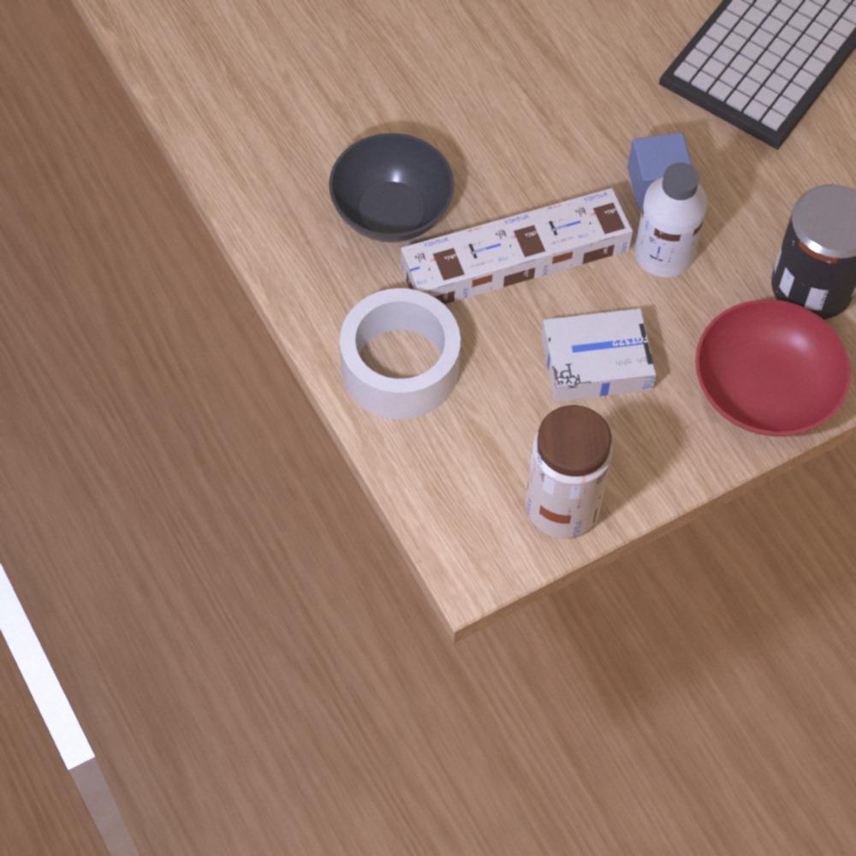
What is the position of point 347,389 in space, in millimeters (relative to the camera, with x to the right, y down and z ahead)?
(-70, -34, 1644)

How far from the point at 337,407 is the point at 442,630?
72.7 cm

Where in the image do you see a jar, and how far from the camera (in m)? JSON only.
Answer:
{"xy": [568, 471], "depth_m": 1.474}

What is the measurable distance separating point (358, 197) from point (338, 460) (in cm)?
72.9

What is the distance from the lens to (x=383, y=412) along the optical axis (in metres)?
1.626

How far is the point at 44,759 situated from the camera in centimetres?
222.8

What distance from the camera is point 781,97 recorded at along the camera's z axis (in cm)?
177.7

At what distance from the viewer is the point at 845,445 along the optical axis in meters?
2.434

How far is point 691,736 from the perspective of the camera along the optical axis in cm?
225.2

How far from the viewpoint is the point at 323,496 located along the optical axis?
94.11 inches

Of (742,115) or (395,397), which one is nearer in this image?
(395,397)

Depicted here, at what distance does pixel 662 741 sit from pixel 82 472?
791mm

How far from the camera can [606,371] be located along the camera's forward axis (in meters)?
1.625

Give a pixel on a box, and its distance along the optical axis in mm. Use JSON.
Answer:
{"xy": [597, 354], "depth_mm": 1632}

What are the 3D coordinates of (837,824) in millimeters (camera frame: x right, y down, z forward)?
(473, 458, 2205)

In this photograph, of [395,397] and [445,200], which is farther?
[445,200]

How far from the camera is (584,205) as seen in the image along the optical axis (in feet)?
5.568

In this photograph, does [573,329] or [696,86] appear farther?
[696,86]

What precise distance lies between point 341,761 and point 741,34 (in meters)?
0.957
